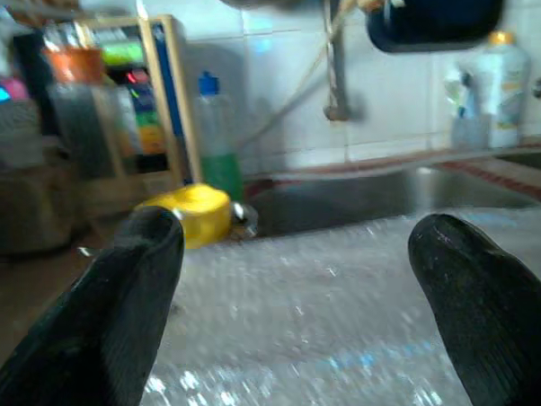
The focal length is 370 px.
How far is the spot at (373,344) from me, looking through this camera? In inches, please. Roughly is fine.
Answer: 9
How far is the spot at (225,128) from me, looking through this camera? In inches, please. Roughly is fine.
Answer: 22
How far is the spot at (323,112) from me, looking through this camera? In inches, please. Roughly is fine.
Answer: 30
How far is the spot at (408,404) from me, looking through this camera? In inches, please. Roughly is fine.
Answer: 9
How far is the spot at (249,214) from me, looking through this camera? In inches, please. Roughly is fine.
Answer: 18
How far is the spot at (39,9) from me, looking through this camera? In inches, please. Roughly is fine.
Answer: 19
